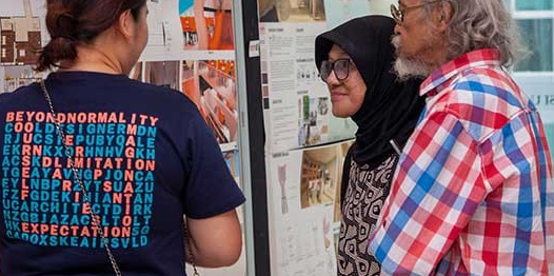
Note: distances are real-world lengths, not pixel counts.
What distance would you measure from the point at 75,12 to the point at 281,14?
1.91 meters

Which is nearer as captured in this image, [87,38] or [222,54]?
[87,38]

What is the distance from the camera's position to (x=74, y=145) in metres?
2.02

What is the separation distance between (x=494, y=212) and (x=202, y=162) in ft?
1.89

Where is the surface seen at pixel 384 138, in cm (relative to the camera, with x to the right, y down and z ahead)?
(26, 0, 276)

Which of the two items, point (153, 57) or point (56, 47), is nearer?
point (56, 47)

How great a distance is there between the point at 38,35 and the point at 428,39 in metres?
1.03

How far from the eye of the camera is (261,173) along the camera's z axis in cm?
384

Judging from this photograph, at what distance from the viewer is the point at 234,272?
3.72 m

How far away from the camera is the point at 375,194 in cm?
275

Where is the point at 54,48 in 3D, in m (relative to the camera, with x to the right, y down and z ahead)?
(-0.40, -0.16, 2.05)

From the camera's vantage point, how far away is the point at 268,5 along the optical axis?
3841mm

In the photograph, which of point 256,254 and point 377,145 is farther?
point 256,254

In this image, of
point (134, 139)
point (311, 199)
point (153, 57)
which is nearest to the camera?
point (134, 139)

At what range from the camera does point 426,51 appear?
239cm

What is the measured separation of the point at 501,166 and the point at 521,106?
14 cm

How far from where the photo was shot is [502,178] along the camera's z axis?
215cm

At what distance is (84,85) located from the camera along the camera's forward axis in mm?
2044

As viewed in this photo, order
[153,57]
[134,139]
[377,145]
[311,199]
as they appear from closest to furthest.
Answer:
[134,139], [377,145], [153,57], [311,199]

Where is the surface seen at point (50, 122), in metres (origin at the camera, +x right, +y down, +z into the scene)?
(-0.40, -0.03, 2.02)

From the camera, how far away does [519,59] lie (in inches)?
94.7

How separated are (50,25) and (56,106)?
0.51 ft

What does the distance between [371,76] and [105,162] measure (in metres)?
1.09
